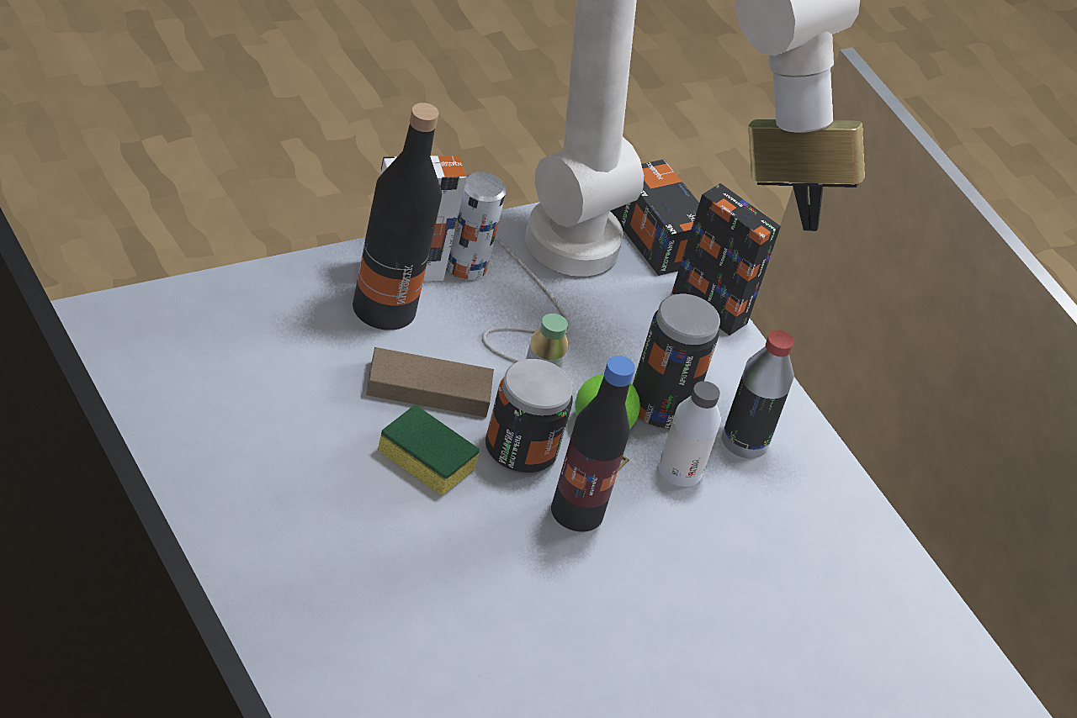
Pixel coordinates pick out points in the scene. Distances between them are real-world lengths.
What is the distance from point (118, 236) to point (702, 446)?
155.7 cm

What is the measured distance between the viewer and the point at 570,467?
9.405ft

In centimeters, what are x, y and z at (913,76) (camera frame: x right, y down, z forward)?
(70.5, -53.1, 495.7)

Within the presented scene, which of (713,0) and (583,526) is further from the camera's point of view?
(713,0)

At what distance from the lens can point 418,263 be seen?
3.032 metres

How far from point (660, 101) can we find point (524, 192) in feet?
1.309

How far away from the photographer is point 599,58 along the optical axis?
120.27 inches

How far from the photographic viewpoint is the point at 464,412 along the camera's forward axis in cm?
301.5

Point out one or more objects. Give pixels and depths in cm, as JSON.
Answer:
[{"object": "jar", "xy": [675, 356], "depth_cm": 297.7}]

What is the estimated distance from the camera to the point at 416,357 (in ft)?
9.946

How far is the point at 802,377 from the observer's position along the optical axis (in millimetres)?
3642

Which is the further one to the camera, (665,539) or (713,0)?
(713,0)

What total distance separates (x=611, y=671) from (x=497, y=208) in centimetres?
61.5

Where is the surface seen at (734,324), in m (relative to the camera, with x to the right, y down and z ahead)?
(0.238, -0.041, 3.191)

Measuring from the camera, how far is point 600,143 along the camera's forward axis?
3.121m

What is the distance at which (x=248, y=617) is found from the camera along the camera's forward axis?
107.93 inches

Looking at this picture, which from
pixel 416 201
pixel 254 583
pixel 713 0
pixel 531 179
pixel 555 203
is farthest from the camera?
pixel 713 0

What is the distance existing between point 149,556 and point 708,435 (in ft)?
3.176
